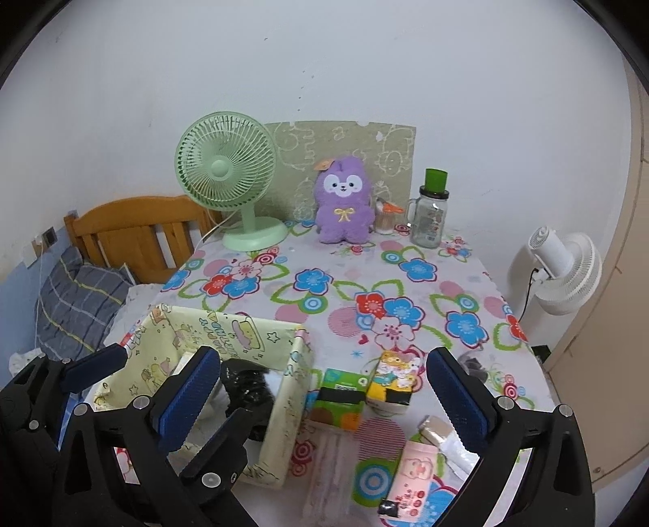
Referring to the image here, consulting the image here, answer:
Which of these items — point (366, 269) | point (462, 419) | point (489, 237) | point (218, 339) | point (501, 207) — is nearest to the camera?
point (462, 419)

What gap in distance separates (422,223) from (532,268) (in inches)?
23.99

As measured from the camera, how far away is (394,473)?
0.20m

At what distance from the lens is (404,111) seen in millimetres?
517

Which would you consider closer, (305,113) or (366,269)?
(366,269)

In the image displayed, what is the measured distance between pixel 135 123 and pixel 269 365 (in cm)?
87.8

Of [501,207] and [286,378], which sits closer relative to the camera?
[286,378]

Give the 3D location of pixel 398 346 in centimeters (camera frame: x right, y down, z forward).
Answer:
(11.2, 10.1, 34.2)

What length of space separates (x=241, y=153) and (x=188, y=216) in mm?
395

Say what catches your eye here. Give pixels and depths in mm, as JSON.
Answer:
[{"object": "yellow carton", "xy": [392, 381], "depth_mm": 271}, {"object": "mask pack", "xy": [329, 466], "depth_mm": 206}, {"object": "purple plush", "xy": [345, 202], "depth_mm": 562}, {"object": "pale yellow cartoon box", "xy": [284, 405], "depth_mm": 180}, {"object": "crumpled black bag roll", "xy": [248, 385], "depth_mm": 251}, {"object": "green carton", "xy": [343, 397], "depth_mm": 256}]

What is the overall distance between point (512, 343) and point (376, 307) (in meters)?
0.25

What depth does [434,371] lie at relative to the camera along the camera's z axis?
9.9 cm

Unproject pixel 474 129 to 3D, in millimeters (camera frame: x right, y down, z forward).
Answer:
(420, -410, 504)

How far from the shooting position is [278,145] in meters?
0.60

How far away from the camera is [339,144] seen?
23.36 inches

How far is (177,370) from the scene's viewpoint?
277 millimetres

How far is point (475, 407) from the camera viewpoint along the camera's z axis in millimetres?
65

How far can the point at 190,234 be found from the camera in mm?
773
